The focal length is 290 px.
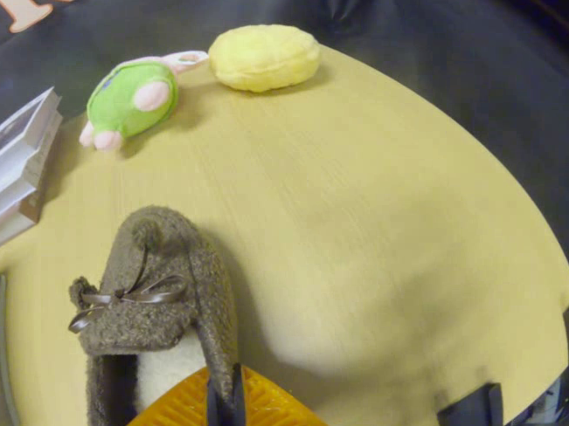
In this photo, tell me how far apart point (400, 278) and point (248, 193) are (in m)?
0.17

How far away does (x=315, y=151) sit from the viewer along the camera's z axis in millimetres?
322

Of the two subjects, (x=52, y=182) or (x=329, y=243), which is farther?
(x=52, y=182)

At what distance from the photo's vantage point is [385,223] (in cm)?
26.1

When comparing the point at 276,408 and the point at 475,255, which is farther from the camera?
the point at 475,255

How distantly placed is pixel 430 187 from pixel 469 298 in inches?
5.39

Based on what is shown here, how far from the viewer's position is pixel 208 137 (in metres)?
0.35

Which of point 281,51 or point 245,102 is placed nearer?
point 281,51

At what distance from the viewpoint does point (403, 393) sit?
0.17 meters

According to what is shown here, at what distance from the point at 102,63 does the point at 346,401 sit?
2.920 feet

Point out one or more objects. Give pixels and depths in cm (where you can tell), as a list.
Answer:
- worktop [380, 223]: 26.0 cm
- yellow plush [266, 58]: 33.7 cm
- green plush [130, 101]: 30.6 cm
- little ribbon bow [126, 298]

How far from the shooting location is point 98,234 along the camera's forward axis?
28.5 centimetres

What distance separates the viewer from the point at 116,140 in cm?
33.0

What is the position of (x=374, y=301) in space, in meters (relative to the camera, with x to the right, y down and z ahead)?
(0.077, 0.079, 0.218)

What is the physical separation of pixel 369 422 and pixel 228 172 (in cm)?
31.2

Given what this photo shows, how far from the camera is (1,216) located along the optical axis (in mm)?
275

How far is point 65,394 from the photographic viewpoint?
0.569 feet

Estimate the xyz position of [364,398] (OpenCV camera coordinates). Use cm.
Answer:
(7.2, 15.7, 17.1)
